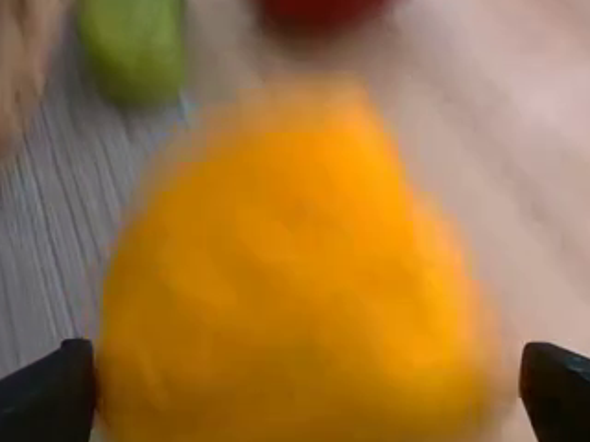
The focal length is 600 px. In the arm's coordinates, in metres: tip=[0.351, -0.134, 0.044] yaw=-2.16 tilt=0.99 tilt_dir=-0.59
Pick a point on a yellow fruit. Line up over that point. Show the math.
Yellow fruit: pixel (294, 286)
Where the gripper would land: (318, 362)
Error right in the picture: about -0.006 m
Error up in the picture: about -0.002 m
Picture right, in the arm's axes = (cos(yaw), sin(yaw)) = (cos(-2.16), sin(-2.16)) = (-0.556, -0.831)
Picture up, in the arm's axes = (-sin(yaw), cos(yaw)) = (0.831, -0.556)
Move = error right * picture right + error up * picture up = -0.006 * (-0.556, -0.831) + (-0.002) * (0.831, -0.556) = (0.002, 0.006) m
Goal = tip + move = (0.351, -0.134) + (0.002, 0.006) = (0.353, -0.128) m
Distance to move = sqrt(0.002^2 + 0.006^2) = 0.006 m
Lined up already (within 0.02 m)? 0.006 < 0.02, so yes
